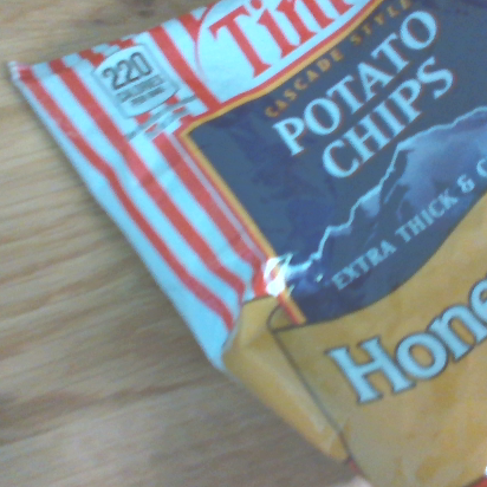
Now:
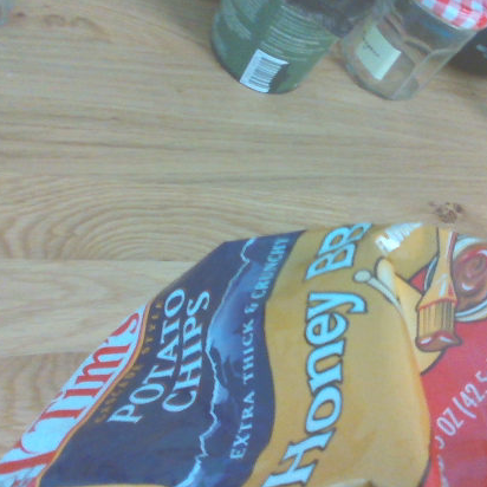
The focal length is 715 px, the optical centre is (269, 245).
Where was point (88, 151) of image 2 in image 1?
out of view
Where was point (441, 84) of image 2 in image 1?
out of view
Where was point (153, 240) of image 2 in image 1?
out of view
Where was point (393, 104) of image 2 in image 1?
out of view
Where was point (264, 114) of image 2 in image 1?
out of view
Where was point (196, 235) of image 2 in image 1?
out of view
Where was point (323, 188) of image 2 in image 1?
out of view
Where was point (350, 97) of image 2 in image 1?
out of view
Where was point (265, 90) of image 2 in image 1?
out of view
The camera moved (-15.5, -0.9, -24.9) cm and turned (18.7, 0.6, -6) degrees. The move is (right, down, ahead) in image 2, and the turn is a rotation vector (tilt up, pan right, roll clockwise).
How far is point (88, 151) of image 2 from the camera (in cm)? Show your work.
Same point in image 1: out of view, so can't triangulate
Estimated depth ≈ 39.2 cm
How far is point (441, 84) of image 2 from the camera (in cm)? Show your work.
Same point in image 1: out of view, so can't triangulate
Estimated depth ≈ 56.3 cm
